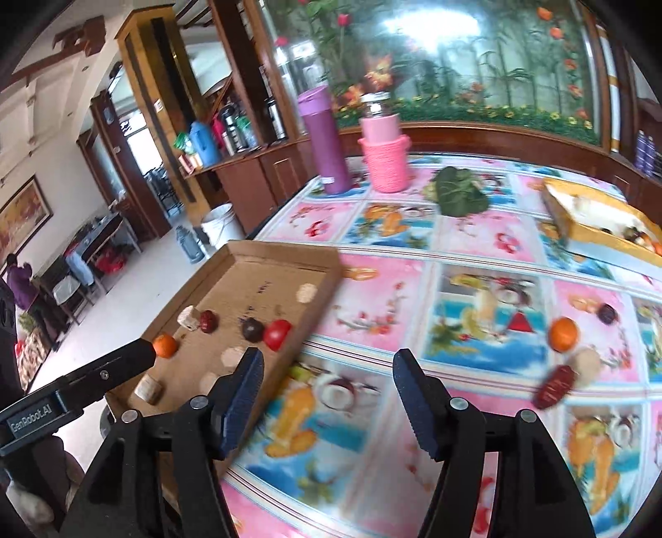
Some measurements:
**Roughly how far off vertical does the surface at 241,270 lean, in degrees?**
90

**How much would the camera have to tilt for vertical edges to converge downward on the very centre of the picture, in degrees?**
52

